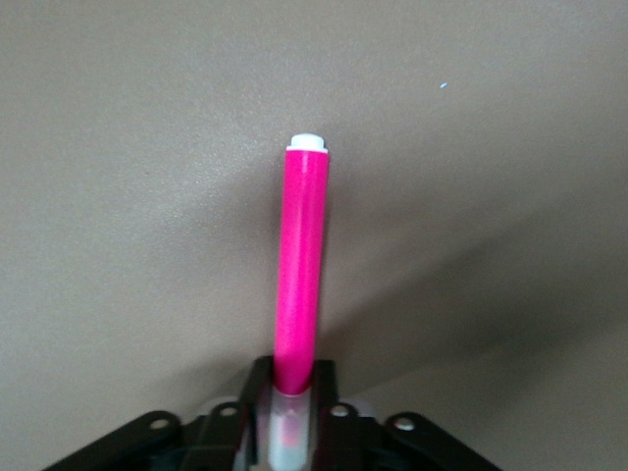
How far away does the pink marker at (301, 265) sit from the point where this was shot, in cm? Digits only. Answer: 13.5
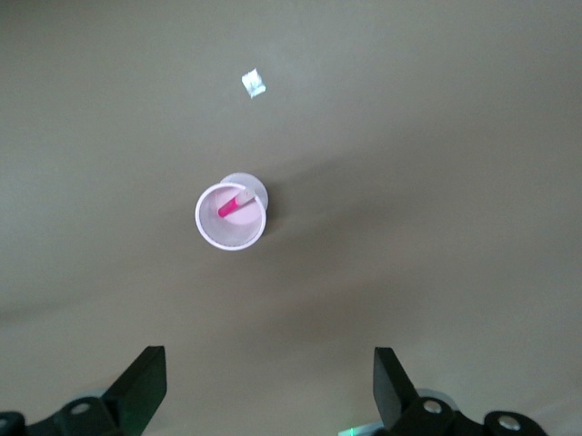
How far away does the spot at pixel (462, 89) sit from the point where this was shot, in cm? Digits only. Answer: 48.1
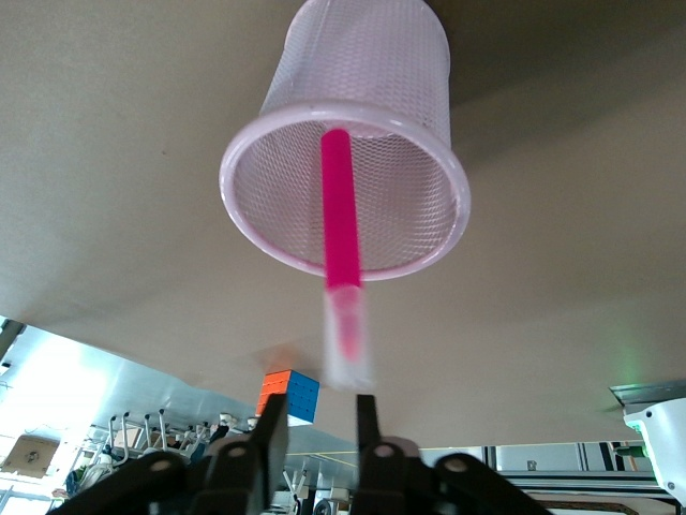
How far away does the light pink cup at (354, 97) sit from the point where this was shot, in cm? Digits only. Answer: 13.2
